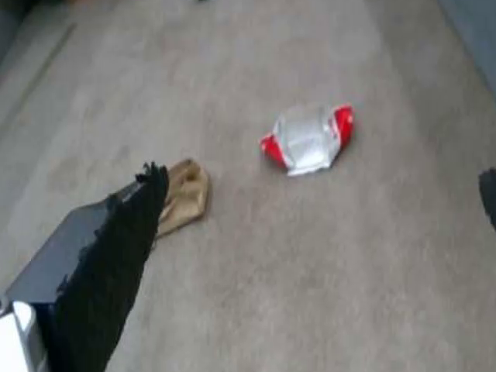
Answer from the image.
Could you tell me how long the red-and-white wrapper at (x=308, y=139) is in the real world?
about 153 mm
